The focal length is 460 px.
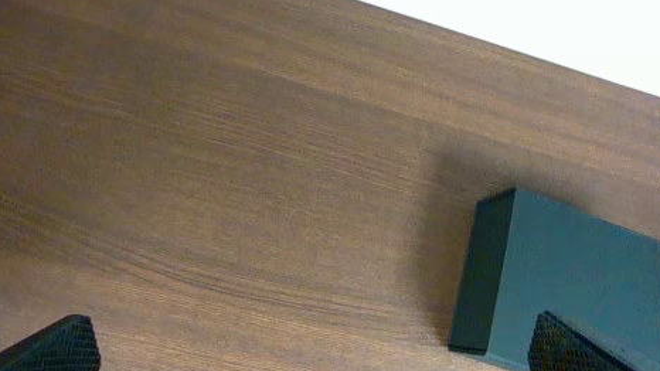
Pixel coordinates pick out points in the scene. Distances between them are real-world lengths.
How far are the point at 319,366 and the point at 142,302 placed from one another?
0.197 metres

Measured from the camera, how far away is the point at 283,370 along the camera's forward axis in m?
0.485

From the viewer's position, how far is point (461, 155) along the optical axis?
599mm

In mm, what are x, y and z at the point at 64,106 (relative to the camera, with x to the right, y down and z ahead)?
(-298, -88, 503)

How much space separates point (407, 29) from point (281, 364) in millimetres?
457

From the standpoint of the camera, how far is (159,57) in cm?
54.3

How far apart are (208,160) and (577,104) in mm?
519

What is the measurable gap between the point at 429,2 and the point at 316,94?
0.656ft

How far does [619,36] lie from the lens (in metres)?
0.600

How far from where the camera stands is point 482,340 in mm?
468

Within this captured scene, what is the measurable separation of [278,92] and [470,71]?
0.891 ft

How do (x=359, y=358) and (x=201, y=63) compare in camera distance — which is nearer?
(x=359, y=358)

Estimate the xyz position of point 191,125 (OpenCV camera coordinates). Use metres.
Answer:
(-0.161, -0.070, 0.531)

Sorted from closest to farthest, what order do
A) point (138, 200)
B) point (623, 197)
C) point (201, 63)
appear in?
point (138, 200), point (201, 63), point (623, 197)

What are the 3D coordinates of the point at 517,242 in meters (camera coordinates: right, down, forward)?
(0.197, 0.060, 0.490)

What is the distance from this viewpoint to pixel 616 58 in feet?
2.109

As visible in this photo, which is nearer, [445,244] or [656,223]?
[445,244]

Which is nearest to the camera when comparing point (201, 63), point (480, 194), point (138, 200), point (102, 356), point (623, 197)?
point (102, 356)

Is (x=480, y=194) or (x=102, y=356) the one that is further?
(x=480, y=194)

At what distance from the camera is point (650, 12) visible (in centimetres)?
55.2

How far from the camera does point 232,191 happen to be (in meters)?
0.521

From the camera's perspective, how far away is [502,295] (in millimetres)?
471

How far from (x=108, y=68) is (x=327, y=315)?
1.245ft
